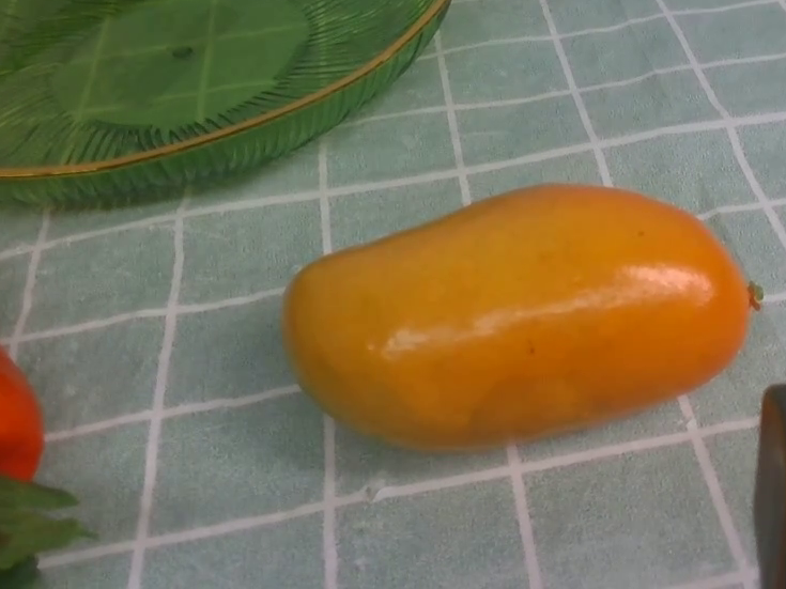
**Can you tell how far the mango is from the camera in cm?**
Somewhere near 22.6 cm.

**Can you estimate how long the mango is in cm?**
around 11.1 cm

**In the real world, how wide is the mango in cm?**
Around 6.2 cm, I'd say.

